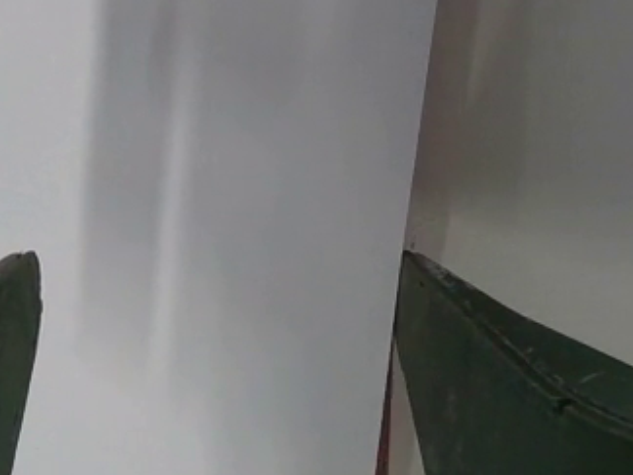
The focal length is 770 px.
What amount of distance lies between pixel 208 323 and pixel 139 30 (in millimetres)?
75

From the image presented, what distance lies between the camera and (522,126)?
152mm

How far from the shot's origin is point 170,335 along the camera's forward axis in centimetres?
19.5

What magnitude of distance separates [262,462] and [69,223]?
0.263 ft

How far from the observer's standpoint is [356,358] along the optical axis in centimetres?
17.6

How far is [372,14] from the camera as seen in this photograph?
160 millimetres

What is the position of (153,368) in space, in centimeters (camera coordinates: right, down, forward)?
(-4.3, 3.4, 20.0)

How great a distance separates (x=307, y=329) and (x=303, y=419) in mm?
22

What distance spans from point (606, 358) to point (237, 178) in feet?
0.334

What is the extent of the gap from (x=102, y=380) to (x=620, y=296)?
131 millimetres

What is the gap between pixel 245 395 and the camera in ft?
0.623

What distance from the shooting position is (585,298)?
15.3 centimetres

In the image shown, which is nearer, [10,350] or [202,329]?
[10,350]

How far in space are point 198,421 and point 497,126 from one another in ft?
0.343

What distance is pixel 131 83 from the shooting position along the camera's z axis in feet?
0.610

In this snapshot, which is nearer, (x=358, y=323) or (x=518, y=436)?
(x=518, y=436)

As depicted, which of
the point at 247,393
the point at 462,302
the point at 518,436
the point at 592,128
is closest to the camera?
the point at 518,436

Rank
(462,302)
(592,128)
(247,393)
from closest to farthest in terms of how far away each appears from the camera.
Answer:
1. (462,302)
2. (592,128)
3. (247,393)

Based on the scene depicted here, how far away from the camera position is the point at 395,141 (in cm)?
16.3

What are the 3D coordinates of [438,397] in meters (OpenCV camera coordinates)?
(0.018, 0.024, 0.122)

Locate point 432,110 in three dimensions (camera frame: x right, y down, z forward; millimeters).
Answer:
(23, -26, 158)

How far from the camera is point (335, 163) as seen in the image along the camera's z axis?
0.169m
